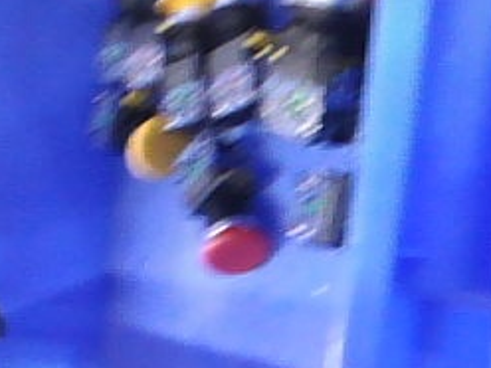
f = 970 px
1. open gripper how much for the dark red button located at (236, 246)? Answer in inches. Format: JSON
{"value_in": 1.4}
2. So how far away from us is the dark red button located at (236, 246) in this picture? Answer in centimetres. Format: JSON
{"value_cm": 50.3}
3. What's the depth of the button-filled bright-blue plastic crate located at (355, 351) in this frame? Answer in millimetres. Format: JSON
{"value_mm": 242}
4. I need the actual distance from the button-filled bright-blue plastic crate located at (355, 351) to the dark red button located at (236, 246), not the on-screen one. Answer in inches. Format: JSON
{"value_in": 10.5}
